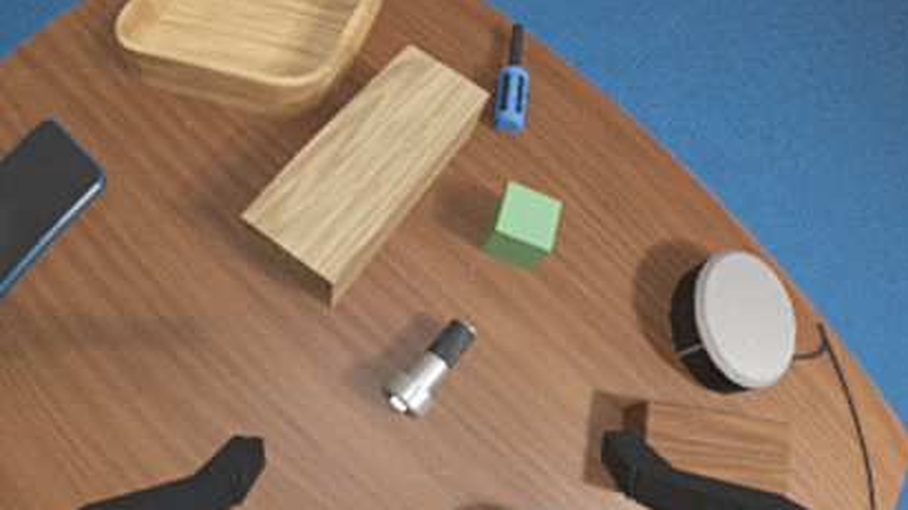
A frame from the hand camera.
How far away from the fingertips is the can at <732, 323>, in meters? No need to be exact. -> 0.21
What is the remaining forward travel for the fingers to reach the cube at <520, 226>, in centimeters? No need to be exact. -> 13
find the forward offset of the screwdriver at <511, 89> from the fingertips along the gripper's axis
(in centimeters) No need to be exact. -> 19
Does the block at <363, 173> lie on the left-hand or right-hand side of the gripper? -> left
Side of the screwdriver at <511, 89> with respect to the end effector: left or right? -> right
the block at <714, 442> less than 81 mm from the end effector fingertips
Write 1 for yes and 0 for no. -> 0
